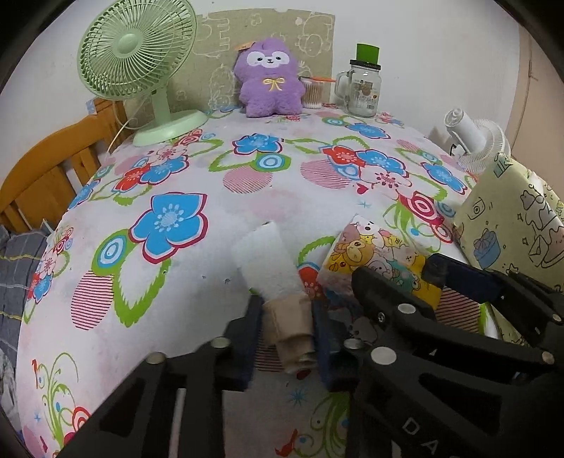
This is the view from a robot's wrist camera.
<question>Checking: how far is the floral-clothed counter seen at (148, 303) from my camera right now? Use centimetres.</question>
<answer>12.6 centimetres.</answer>
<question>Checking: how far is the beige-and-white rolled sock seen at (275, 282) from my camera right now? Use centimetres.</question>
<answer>12.0 centimetres.</answer>
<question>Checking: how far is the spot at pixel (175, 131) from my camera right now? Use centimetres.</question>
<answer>33.1 centimetres.</answer>
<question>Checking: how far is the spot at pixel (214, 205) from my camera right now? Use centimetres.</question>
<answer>19.1 centimetres.</answer>
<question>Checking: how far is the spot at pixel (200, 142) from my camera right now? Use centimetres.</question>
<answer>30.0 centimetres.</answer>
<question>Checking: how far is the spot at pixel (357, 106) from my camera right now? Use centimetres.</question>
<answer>39.4 centimetres.</answer>
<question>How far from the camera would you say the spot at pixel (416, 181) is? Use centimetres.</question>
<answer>22.8 centimetres.</answer>
